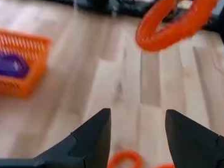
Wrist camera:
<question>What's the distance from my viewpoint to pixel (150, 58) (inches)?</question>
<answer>18.3in</answer>
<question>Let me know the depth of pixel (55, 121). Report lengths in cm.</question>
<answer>33.0cm</answer>
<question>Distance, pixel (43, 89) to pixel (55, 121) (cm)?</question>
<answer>7.4cm</answer>
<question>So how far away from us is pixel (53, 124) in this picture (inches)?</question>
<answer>12.8in</answer>
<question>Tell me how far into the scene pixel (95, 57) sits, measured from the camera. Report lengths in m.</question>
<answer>0.447m</answer>
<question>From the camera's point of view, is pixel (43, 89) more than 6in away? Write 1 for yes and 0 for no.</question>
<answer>1</answer>
